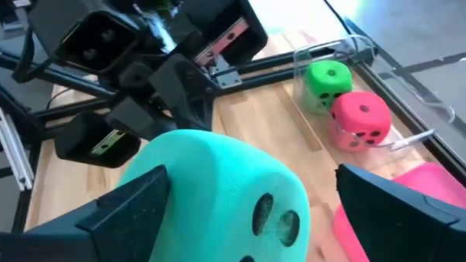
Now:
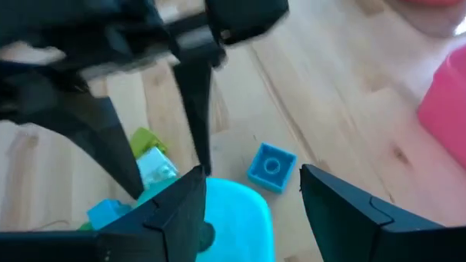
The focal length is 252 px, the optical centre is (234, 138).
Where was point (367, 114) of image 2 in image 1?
hidden
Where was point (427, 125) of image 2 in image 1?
[336, 235]
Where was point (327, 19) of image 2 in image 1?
[287, 150]
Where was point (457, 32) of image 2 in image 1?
hidden
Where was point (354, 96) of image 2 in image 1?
hidden
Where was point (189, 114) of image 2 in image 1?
moved
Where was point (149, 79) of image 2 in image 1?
hidden
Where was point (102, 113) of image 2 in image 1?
moved
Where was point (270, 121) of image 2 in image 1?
hidden
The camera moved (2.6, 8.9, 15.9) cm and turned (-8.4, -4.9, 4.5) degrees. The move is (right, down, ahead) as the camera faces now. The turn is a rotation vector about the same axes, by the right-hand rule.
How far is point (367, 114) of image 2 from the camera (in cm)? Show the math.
In image 1: hidden, so can't triangulate
Depth ≈ 23.9 cm
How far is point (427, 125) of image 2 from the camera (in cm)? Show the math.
In image 1: (336, 235)
Lens distortion: small
Without the rotation = (336, 235) rotated by (8.4, 4.9, -4.5) degrees = (363, 189)
Shift in x = 363 - 427 = -64 px
Pixels from centre = 363 - 234 = 129 px
Depth = (focal length · move right - pixels from centre · move ahead) / shift = (252 · 2.6 - 129 · 15.9) / (-64) = (655.2 - 2051.1) / (-64) = -1395.9 / (-64) = 21.8 cm
